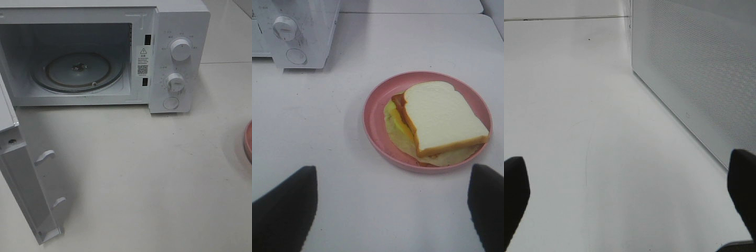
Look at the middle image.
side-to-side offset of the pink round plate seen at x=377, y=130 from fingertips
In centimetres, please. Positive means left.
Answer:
2.0
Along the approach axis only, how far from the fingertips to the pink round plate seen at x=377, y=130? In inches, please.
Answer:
11.7
